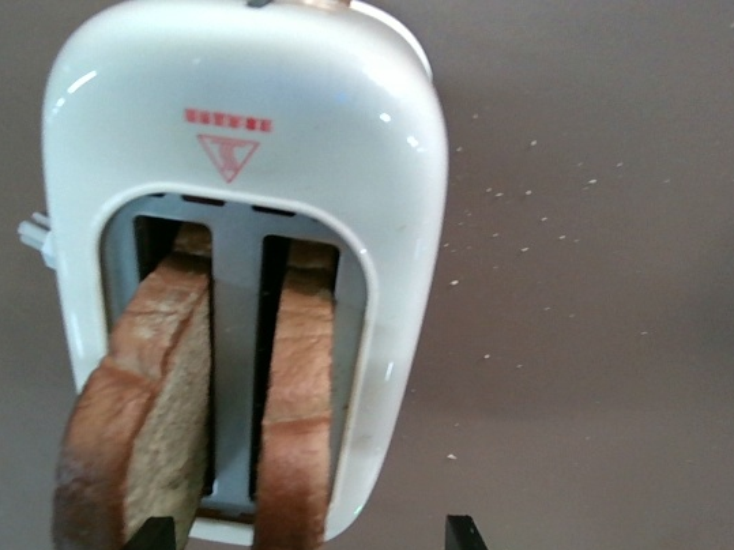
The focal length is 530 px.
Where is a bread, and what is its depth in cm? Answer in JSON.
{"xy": [296, 422], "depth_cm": 13.0}
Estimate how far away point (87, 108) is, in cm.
14.5
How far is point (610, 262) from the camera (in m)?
0.33
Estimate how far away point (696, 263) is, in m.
0.33
